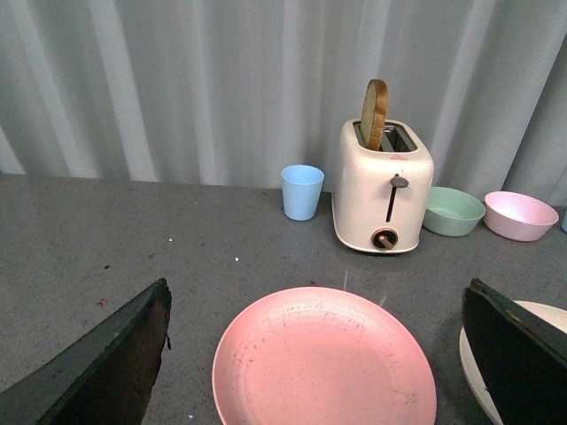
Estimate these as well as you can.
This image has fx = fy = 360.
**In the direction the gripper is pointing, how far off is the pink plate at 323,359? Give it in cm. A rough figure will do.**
Around 19 cm

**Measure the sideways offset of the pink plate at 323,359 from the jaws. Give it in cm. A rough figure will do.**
Right: 4 cm

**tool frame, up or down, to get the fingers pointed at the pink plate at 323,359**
Down

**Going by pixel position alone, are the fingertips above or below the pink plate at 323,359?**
Above

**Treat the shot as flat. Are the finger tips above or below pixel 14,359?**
Above

